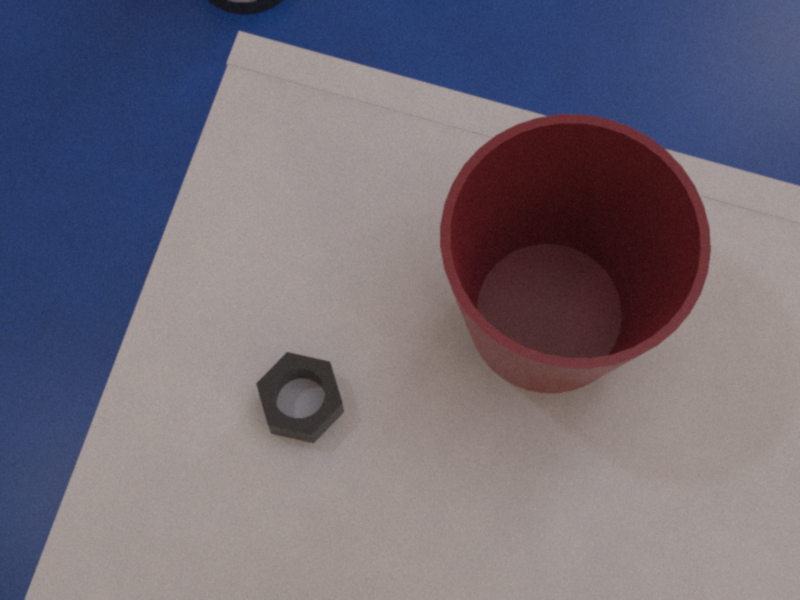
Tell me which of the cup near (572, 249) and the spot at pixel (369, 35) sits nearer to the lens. cup near (572, 249)
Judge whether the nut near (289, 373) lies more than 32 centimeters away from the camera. yes
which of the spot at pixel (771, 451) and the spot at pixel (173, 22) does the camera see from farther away spot at pixel (173, 22)
